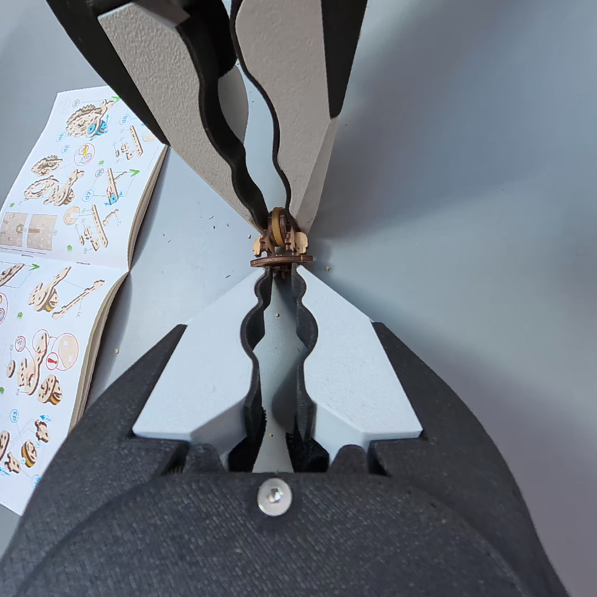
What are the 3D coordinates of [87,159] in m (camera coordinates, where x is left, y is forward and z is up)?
(0.164, 0.215, 0.107)

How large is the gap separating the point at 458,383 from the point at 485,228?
0.07m

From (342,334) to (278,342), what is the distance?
64mm

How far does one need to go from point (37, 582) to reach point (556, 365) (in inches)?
6.32

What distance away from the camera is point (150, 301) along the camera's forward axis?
0.18m

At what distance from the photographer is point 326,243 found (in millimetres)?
156

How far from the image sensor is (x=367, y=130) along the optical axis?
165mm

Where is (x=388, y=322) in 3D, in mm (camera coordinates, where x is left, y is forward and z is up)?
(-42, 140, -11)

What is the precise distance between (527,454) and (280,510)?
11.2 cm

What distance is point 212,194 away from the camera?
0.598ft

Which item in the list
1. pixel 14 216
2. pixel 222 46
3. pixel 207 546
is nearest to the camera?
pixel 207 546

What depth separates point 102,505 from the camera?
5.1cm

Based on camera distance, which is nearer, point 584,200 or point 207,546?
point 207,546

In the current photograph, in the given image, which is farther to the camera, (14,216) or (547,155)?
(14,216)

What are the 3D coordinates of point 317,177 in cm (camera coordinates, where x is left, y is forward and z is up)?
(-0.7, 12.1, 5.0)

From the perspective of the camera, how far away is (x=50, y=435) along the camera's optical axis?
0.538 ft

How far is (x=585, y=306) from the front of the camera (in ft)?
0.40

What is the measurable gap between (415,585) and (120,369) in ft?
0.58

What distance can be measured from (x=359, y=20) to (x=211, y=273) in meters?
0.13

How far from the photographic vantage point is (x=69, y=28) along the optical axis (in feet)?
0.28

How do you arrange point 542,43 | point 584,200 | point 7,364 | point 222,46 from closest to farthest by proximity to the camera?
point 222,46
point 584,200
point 542,43
point 7,364

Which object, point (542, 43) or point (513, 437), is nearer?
point (513, 437)

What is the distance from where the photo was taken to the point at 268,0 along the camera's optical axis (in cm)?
7.7
